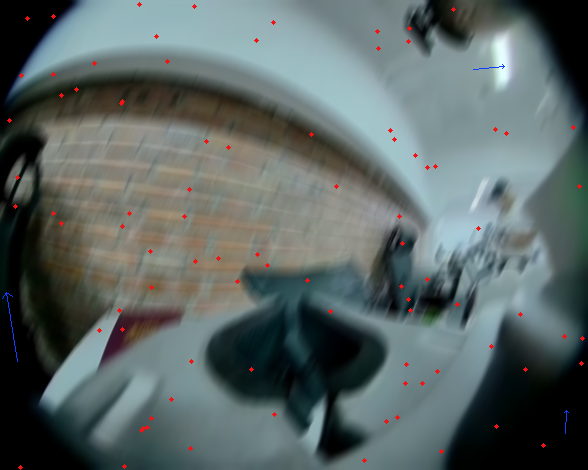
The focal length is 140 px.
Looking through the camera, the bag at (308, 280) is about 0.213 m away.
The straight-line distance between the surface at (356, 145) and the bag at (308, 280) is 0.597 m.
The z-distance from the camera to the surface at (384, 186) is 0.845 m.
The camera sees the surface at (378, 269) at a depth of 0.814 m.
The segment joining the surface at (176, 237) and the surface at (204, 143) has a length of 0.263 m.
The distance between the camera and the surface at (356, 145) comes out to 0.509 m.
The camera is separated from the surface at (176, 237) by 0.288 m.
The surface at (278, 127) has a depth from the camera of 0.421 m.
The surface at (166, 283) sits 0.272 m from the camera.
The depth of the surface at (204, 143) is 0.307 m.
